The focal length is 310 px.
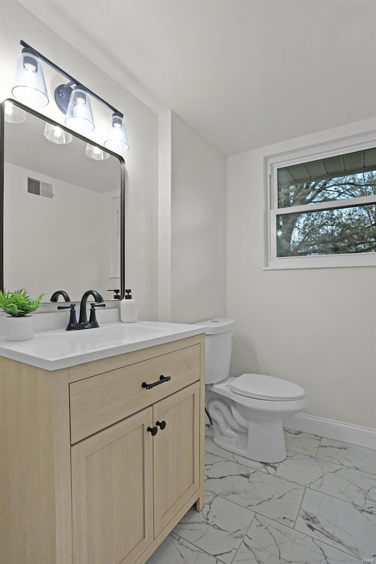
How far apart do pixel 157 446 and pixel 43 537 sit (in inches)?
17.0

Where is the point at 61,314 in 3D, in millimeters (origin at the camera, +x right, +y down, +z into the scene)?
(-588, 152, 1434)

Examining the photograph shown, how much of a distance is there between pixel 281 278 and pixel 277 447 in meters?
1.22

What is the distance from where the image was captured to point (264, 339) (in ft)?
8.39

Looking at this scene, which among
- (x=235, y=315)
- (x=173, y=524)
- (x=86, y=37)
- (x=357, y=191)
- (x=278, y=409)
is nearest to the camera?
(x=173, y=524)

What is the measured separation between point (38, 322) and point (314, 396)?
2009 mm

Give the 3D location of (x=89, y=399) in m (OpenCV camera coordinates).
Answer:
(-0.28, 0.34, 0.88)

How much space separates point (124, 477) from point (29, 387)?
443mm

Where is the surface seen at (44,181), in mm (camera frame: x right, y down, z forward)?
(-646, -453, 1388)

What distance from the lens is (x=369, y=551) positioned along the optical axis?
125 cm

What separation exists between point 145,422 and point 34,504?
38cm

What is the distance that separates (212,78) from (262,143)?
88 cm

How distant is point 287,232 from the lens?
254 centimetres

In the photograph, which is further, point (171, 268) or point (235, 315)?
point (235, 315)

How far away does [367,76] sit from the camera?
174 centimetres

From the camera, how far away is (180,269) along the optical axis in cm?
213

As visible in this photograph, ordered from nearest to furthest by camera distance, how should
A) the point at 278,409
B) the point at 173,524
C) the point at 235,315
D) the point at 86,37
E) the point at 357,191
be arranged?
the point at 173,524
the point at 86,37
the point at 278,409
the point at 357,191
the point at 235,315

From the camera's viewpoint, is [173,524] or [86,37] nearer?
[173,524]

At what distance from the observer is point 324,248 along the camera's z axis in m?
2.38

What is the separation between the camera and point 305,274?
239cm

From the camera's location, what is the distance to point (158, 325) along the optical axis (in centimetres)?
160

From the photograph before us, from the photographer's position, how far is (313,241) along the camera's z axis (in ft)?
7.95
